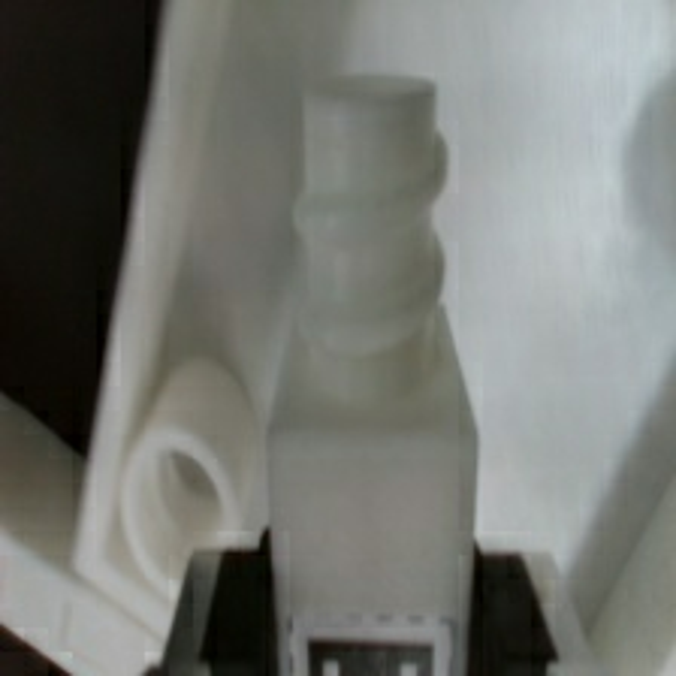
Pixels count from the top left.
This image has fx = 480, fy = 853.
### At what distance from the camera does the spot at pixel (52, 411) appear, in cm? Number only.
16.0

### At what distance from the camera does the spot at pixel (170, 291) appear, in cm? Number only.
14.8

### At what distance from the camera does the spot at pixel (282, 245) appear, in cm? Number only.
14.3

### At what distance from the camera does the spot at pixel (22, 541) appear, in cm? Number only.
14.1

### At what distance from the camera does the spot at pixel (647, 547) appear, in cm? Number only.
15.0

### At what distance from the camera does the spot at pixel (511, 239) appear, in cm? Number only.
13.8

